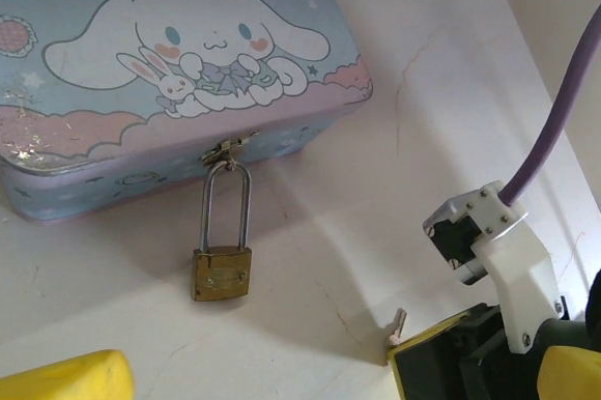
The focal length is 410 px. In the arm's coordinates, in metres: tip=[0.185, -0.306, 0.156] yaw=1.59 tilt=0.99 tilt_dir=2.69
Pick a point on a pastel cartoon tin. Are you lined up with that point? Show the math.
Pastel cartoon tin: at (152, 74)
Going straight down, the gripper lands at: (177, 372)
Gap right in the image ≈ -0.044 m
Gap up in the image ≈ 0.108 m
Image right, in the arm's axes = (cos(yaw), sin(yaw)) = (cos(1.59), sin(1.59)) = (-0.019, 1.000)
Image up, in the arm's axes = (-sin(yaw), cos(yaw)) = (-1.000, -0.019)
Move = gap right × image right + gap up × image up = -0.044 × (-0.019, 1.000) + 0.108 × (-1.000, -0.019) = (-0.107, -0.046) m
Target = tip + move = (0.185, -0.306) + (-0.107, -0.046) = (0.078, -0.352) m
Distance to move = √((-0.107)² + (-0.046)²) = 0.116 m
Lined up (within 0.02 m)? 0.116 ≥ 0.02, so no
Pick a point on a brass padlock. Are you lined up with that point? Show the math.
Brass padlock: at (222, 273)
Going straight down, the gripper lands at: (177, 372)
Gap right in the image ≈ 0.012 m
Gap up in the image ≈ 0.049 m
Image right, in the arm's axes = (cos(yaw), sin(yaw)) = (cos(1.59), sin(1.59)) = (-0.019, 1.000)
Image up, in the arm's axes = (-sin(yaw), cos(yaw)) = (-1.000, -0.019)
Move = gap right × image right + gap up × image up = 0.012 × (-0.019, 1.000) + 0.049 × (-1.000, -0.019) = (-0.049, 0.011) m
Target = tip + move = (0.185, -0.306) + (-0.049, 0.011) = (0.136, -0.295) m
Distance to move = √((-0.049)² + 0.011²) = 0.050 m
Lined up (within 0.02 m)? 0.050 ≥ 0.02, so no
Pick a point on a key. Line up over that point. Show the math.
Key: at (397, 325)
Going straight down, the gripper lands at: (177, 372)
Gap right in the image ≈ 0.147 m
Gap up in the image ≈ 0.032 m
Image right, in the arm's axes = (cos(yaw), sin(yaw)) = (cos(1.59), sin(1.59)) = (-0.019, 1.000)
Image up, in the arm's axes = (-sin(yaw), cos(yaw)) = (-1.000, -0.019)
Move = gap right × image right + gap up × image up = 0.147 × (-0.019, 1.000) + 0.032 × (-1.000, -0.019) = (-0.035, 0.146) m
Target = tip + move = (0.185, -0.306) + (-0.035, 0.146) = (0.150, -0.160) m
Distance to move = √((-0.035)² + 0.146²) = 0.150 m
Lined up before the move (within 0.02 m)? 0.150 ≥ 0.02, so no
